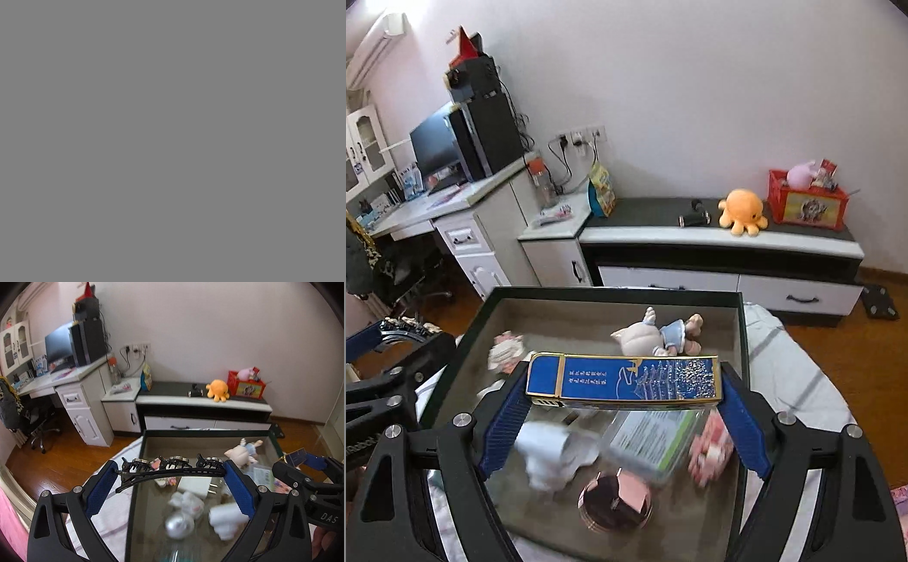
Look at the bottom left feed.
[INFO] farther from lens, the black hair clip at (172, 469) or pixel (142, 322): pixel (142, 322)
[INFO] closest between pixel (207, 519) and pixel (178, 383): pixel (207, 519)
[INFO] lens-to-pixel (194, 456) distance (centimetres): 25.8
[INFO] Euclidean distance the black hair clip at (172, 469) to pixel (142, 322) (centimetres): 119.6
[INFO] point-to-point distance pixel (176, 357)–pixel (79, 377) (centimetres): 81.3
